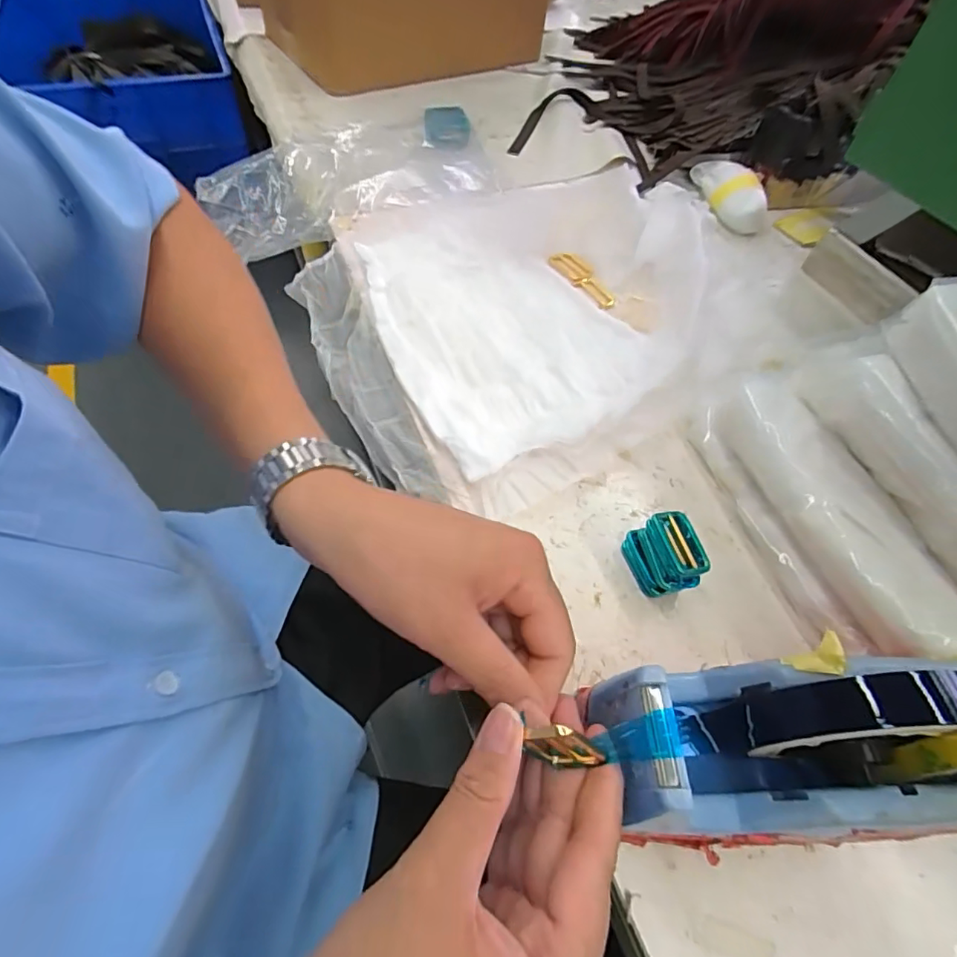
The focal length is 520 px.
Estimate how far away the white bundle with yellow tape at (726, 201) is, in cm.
62.1
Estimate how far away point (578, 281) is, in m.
0.53
